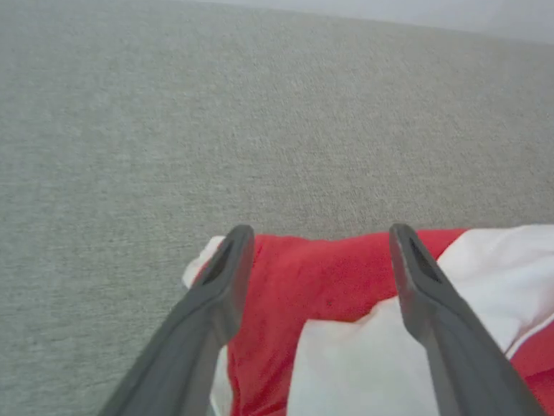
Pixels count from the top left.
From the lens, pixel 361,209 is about 7.5 in away.
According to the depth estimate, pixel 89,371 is 5.7 in from the camera.
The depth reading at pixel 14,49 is 9.6 in.
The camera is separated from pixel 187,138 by 8.1 in.
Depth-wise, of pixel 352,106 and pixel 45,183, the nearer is pixel 45,183.
